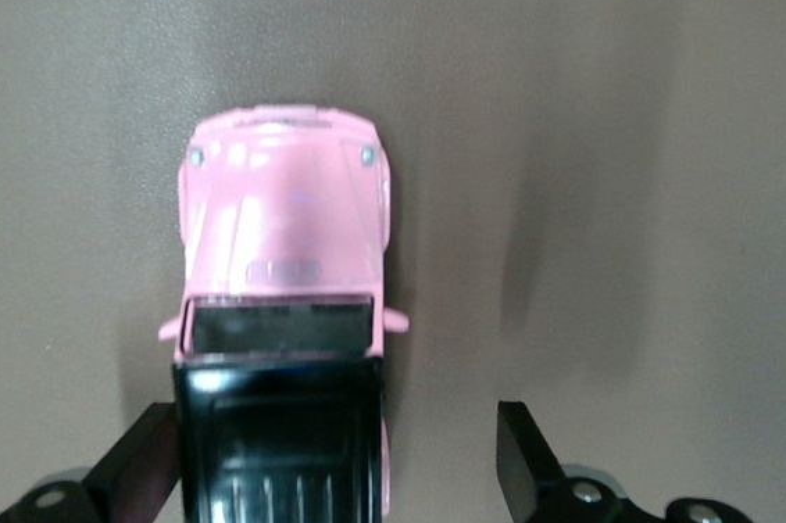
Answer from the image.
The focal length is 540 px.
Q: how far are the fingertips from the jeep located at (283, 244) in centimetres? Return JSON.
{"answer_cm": 6}
